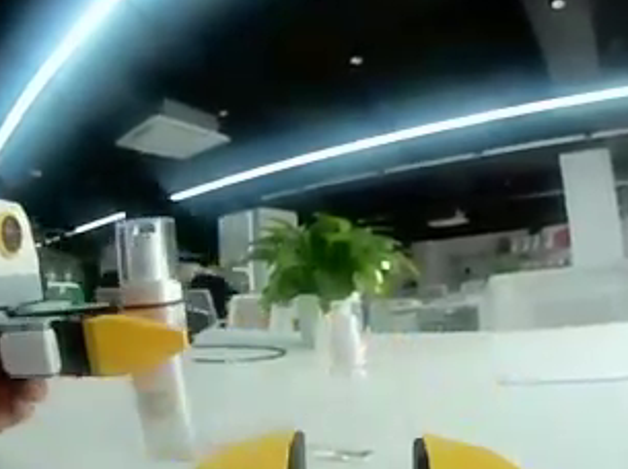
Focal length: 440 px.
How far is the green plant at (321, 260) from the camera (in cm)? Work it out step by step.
True size ≈ 29.6 cm
Opposite edges: (270, 276), (394, 239)
Size in the image = √((394 − 270)² + (276 − 239)²) = 129 px
Depth = focal length × true size / size in the image = 440 × 29.6 / 129 = 101.0 cm
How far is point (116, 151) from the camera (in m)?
3.980
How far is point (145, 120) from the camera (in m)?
3.481
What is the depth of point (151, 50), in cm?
274.6
